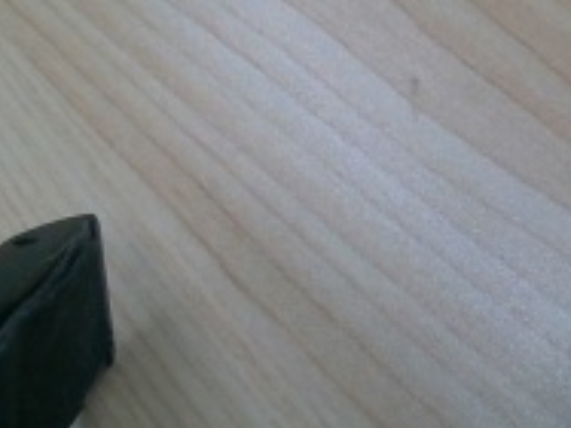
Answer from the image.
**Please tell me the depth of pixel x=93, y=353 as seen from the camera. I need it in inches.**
3 in from the camera.

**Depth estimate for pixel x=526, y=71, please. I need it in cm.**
Around 12 cm.

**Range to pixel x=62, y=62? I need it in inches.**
About 5 in.

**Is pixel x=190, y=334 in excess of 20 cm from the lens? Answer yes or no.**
No.

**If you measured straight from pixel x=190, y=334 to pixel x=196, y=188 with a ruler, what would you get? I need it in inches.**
Best guess: 1 in.

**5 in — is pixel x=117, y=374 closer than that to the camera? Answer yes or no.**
Yes.

